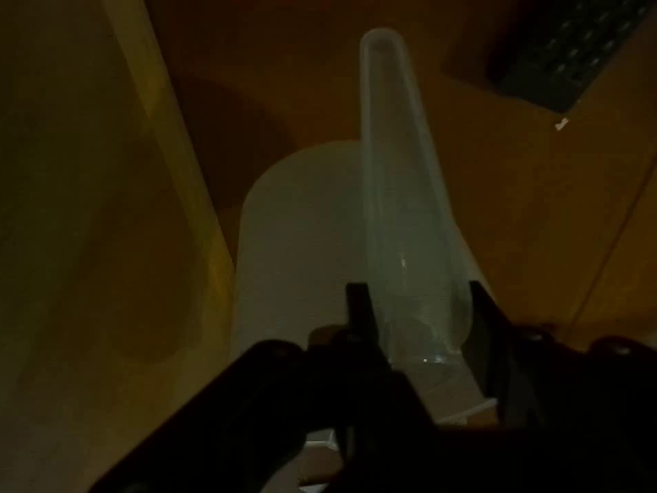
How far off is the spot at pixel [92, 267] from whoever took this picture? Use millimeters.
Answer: 230 mm.
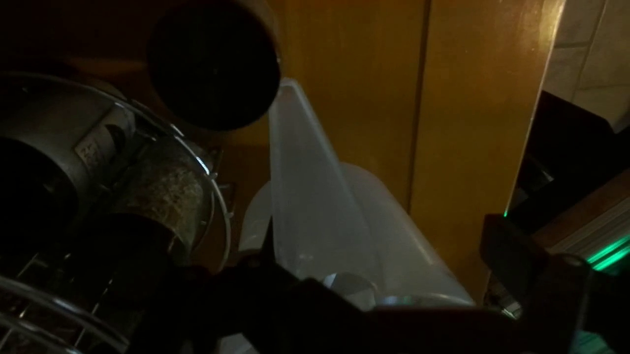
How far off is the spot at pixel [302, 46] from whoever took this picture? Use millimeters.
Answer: 203 mm.
